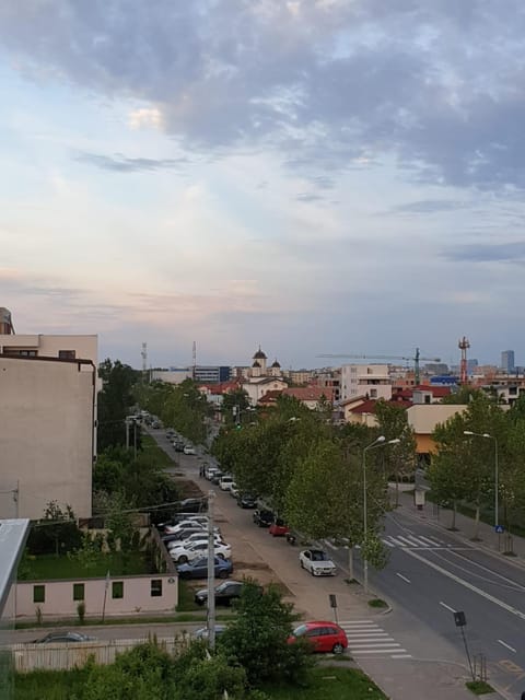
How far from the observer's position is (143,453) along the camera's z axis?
74.0 metres

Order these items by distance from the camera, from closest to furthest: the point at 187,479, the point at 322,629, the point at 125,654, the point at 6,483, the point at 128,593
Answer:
the point at 125,654, the point at 322,629, the point at 128,593, the point at 6,483, the point at 187,479

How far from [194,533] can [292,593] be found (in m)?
10.4

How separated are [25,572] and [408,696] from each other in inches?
652

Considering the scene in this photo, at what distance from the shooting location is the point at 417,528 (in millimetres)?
44188

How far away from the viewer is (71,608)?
26.9m

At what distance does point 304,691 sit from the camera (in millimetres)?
19375

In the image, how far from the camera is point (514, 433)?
41000 mm

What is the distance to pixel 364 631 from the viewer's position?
2472 cm

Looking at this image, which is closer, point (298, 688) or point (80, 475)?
point (298, 688)

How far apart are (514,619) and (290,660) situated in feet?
32.8

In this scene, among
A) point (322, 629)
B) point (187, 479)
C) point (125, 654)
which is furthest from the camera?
point (187, 479)

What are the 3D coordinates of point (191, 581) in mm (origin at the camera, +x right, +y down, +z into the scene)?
(-2861, 9380, 31281)

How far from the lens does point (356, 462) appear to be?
113 ft

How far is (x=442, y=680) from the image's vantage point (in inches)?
798

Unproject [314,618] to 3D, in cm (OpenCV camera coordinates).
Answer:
(176, 911, 2617)

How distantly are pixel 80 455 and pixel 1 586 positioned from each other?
104ft

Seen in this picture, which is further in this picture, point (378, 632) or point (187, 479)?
point (187, 479)

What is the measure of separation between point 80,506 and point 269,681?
21.0 metres

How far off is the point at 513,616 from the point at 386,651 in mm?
6043

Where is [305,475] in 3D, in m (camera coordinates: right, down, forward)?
(1.84, 5.33, 32.84)

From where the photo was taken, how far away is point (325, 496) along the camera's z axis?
1251 inches

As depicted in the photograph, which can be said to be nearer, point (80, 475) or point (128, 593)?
point (128, 593)
